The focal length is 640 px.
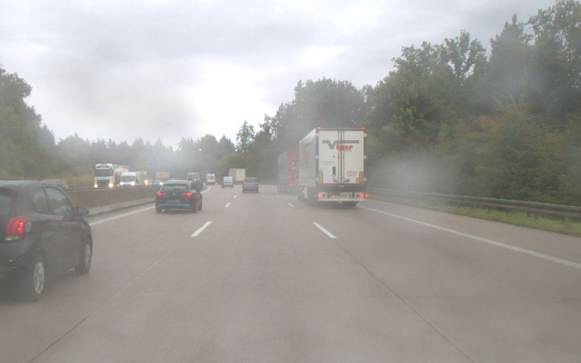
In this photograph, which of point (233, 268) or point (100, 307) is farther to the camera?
point (233, 268)

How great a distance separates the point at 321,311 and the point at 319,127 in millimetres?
24478

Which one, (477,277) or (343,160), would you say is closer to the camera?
(477,277)

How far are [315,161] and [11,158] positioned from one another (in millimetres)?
25884

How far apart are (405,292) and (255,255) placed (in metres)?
4.73

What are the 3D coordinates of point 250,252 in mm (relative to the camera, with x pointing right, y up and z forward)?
(-831, -1417, 13289)

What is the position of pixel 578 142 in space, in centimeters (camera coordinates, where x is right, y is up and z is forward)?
(1189, 153, 2661)

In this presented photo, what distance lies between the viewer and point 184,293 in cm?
861

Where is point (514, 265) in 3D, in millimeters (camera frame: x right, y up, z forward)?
(4020, -1435, 11574)

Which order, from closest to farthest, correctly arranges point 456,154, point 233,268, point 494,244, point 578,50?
point 233,268
point 494,244
point 456,154
point 578,50

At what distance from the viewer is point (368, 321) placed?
6.99m

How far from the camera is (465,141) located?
40243 millimetres

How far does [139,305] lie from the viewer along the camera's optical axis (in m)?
7.66

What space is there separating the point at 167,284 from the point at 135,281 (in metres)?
0.49

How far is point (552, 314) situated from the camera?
7.49 metres

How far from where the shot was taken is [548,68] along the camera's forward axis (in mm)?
74268

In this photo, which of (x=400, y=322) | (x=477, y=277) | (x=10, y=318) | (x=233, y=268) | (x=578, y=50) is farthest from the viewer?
(x=578, y=50)

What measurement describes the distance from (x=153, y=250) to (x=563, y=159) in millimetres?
19870

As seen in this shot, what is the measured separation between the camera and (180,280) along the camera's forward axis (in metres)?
9.78

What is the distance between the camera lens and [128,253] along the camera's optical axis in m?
13.2

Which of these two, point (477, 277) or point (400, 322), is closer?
point (400, 322)

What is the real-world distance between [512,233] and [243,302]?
12445 millimetres

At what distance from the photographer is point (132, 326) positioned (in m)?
6.65
